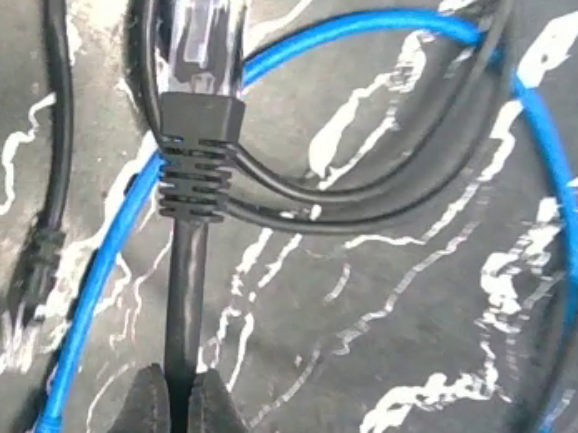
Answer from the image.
[request] Range to the spot at pixel column 513, row 373? No need to be exact.
[reply] 33 cm
[request] how far is it the spot at pixel column 59, row 223 to the spot at pixel column 363, row 353
No need to be exact.
[reply] 14 cm
[request] Can you tell how far the spot at pixel column 257, row 32 is from the camera? No need to be exact.
[reply] 23 cm
[request] For this image, determine the depth of the spot at pixel column 159, row 402. No need to be exact.
[reply] 12 cm
